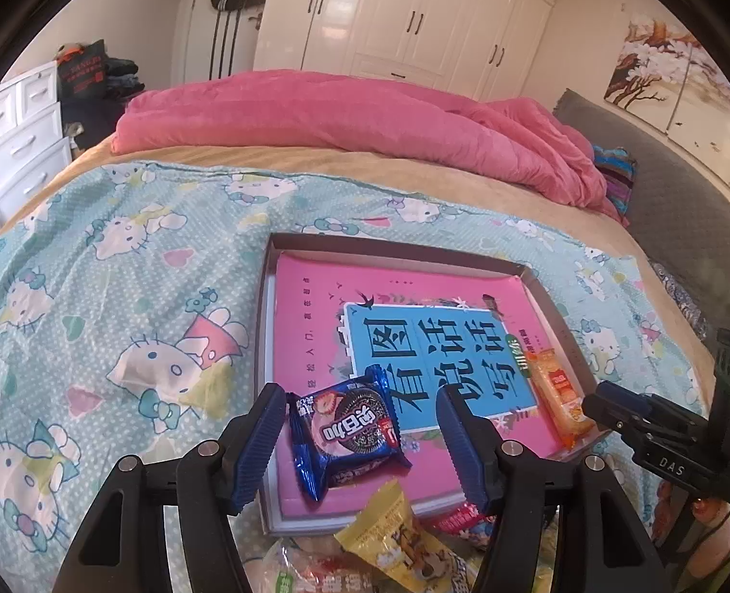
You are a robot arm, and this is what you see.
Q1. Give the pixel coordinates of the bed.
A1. (128, 251)

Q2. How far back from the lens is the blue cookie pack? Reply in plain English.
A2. The depth of the blue cookie pack is 15.3cm.

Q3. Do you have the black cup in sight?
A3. Nope.

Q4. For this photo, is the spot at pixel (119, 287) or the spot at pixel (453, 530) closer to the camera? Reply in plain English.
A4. From the camera's viewpoint, the closer of the spot at pixel (119, 287) and the spot at pixel (453, 530) is the spot at pixel (453, 530).

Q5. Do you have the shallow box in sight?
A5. Yep.

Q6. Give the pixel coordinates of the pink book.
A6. (321, 310)

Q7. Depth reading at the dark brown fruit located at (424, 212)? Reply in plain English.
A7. I don't see a dark brown fruit.

